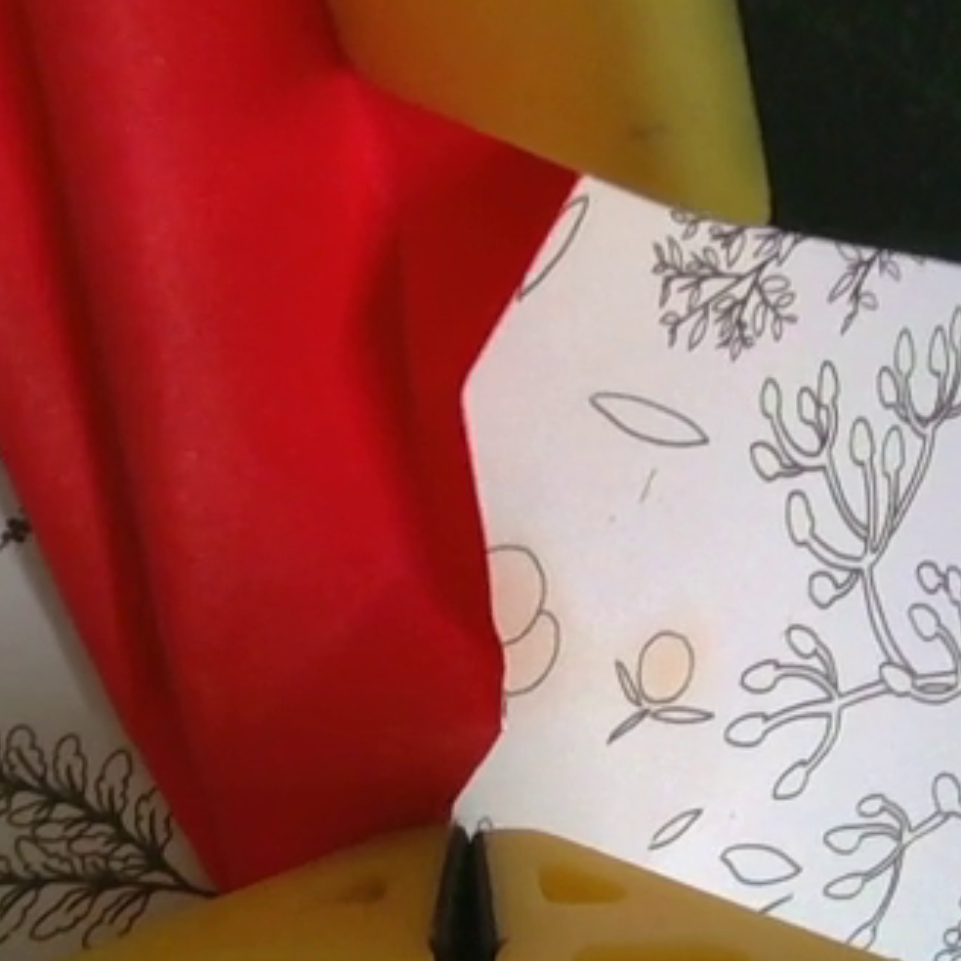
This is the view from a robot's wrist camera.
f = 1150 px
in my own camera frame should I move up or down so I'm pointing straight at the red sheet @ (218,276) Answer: It's up.
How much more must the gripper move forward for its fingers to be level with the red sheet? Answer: I'd say 0.006 m.
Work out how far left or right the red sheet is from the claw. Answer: I'd say 0.017 m to the left.
